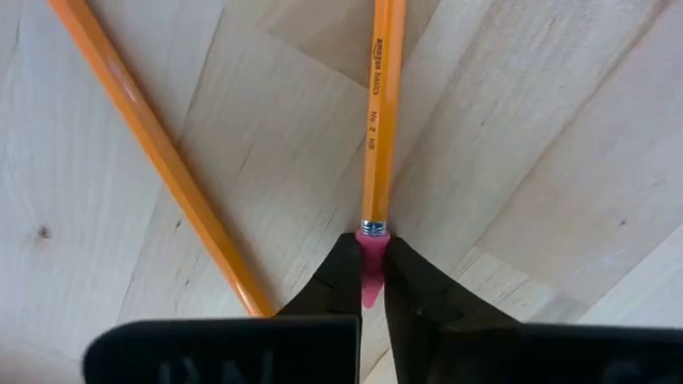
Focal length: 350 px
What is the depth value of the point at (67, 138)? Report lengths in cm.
9.2 cm
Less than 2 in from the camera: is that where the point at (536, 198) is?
Nope
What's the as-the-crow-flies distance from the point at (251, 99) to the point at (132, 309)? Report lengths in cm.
8.5 cm
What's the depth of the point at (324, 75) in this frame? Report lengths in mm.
82 mm
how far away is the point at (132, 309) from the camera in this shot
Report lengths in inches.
4.6 in
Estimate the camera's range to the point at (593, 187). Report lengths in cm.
8.9 cm
